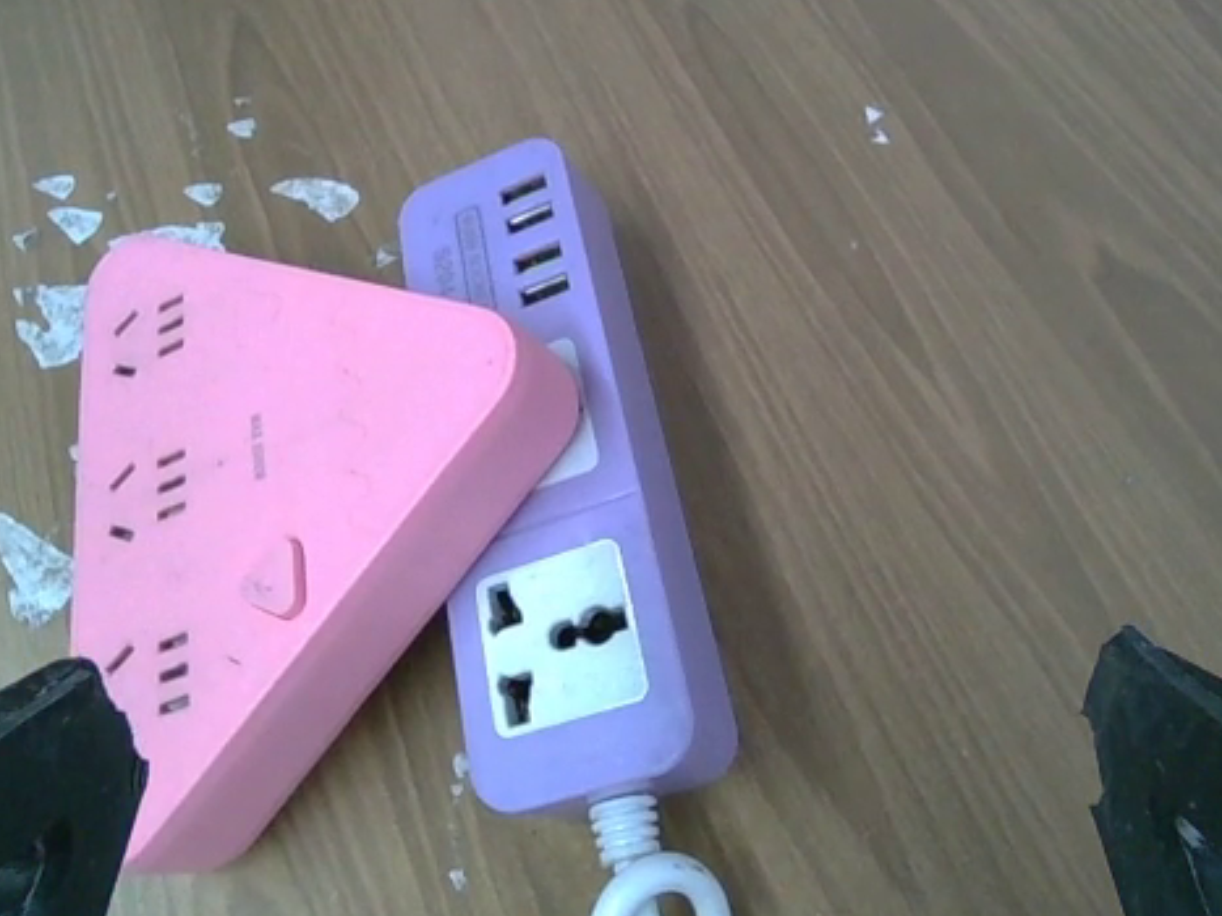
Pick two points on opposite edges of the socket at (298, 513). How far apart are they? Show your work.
True span ≈ 12.4 cm
Edges: (223, 861), (349, 280)
Span in the image = sqrt((349 - 223)^2 + (861 - 280)^2) = 595 px
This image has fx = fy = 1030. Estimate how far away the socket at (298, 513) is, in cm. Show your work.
Distance = focal length * true span / span in the image = 1030 * 12.4 / 595 = 21.5 cm
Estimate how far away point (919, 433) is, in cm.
27.3
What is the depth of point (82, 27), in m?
0.348
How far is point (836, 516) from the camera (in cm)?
26.2
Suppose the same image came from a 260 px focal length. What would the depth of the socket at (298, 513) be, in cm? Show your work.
Distance = focal length * true span / span in the image = 260 * 12.4 / 595 = 5.4 cm
